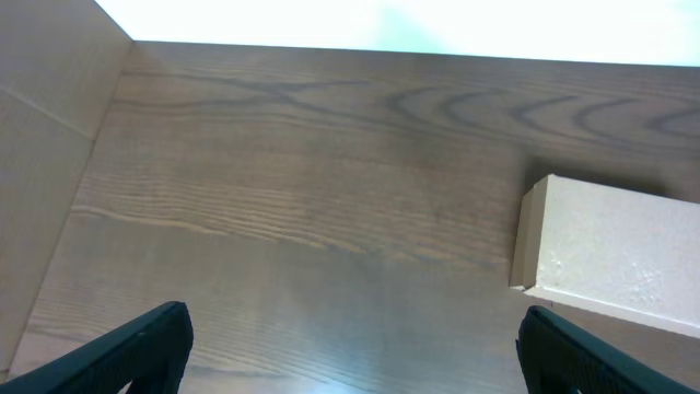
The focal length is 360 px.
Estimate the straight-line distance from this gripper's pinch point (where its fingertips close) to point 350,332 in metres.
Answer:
0.430

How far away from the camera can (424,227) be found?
527 millimetres

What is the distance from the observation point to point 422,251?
0.517 m

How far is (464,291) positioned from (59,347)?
2.017 ft

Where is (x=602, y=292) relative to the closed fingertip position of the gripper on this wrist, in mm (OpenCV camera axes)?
(271, 69, 284)

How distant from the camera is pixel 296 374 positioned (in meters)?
0.488

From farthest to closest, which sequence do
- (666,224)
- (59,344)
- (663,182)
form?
(59,344)
(663,182)
(666,224)

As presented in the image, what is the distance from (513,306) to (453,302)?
0.263 ft

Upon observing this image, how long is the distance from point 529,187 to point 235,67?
54.4 cm

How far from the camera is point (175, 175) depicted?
60.3 cm

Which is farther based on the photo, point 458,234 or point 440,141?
point 440,141

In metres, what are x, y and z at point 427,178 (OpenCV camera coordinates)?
(0.116, -0.029, 0.547)

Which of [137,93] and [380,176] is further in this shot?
[137,93]

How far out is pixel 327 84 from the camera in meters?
0.617

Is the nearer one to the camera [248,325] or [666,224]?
[666,224]

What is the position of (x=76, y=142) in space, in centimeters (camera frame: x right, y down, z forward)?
(-47.4, -9.4, 60.3)

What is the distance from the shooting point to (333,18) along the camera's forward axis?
1.857 ft

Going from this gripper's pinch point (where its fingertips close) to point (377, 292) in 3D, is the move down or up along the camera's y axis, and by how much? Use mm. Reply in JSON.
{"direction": "down", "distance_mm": 102}

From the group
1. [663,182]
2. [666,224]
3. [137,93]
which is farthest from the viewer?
[137,93]

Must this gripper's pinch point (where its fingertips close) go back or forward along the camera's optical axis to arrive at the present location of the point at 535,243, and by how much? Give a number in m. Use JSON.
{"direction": "forward", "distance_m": 0.320}

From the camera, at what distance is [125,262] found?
0.567 meters

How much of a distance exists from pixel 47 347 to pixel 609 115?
3.071ft

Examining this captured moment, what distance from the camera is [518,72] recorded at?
0.581m

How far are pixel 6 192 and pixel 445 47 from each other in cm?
70.5

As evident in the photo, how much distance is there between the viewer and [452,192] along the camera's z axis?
21.14 inches

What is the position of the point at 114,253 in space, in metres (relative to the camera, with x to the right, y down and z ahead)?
(-0.388, 0.091, 0.574)

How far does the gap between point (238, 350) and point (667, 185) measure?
65.7cm
